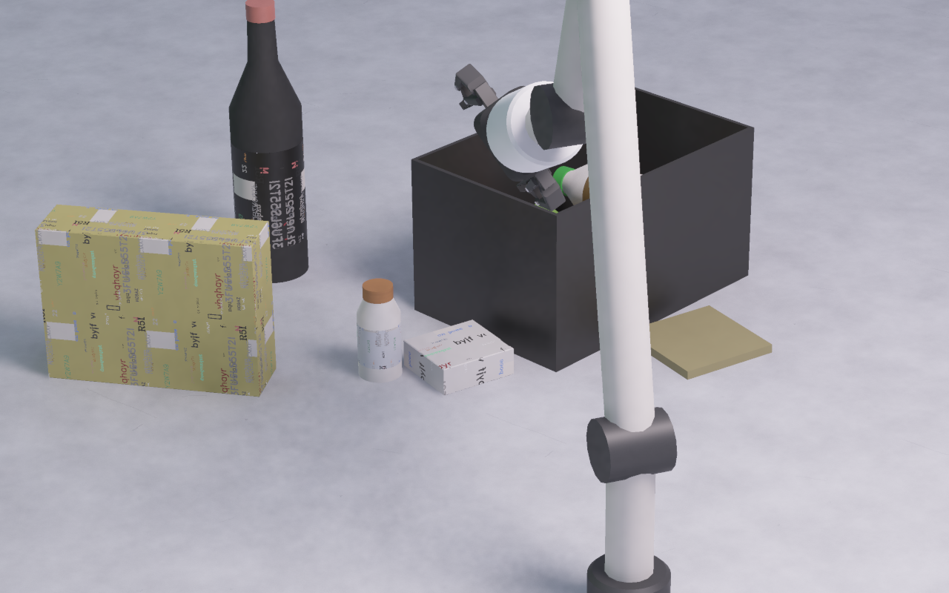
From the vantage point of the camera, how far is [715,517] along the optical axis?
2.309 m

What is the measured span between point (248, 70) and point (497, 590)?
71.1cm

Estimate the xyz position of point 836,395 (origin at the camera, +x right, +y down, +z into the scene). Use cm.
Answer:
(35.1, 9.6, 251.0)

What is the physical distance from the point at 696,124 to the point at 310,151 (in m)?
0.544

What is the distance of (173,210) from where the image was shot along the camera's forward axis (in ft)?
9.562

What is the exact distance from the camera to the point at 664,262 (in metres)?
2.633

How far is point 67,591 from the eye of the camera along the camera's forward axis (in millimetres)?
2212

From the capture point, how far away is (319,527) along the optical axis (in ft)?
7.551

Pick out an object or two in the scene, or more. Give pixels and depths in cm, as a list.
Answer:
- box (458, 357): 252.6 cm

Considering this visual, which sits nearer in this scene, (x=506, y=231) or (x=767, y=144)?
(x=506, y=231)

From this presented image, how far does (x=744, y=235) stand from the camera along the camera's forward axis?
2.721 metres

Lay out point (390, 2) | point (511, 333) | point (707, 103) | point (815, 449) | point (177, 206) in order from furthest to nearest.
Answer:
point (390, 2)
point (707, 103)
point (177, 206)
point (511, 333)
point (815, 449)

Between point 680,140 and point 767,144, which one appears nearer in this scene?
point 680,140

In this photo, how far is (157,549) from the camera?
227.1 centimetres

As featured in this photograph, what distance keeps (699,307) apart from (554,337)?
209 mm

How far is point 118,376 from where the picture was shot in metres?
2.542

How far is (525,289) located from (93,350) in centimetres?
42.8

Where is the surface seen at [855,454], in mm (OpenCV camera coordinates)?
(355, 146, 2408)
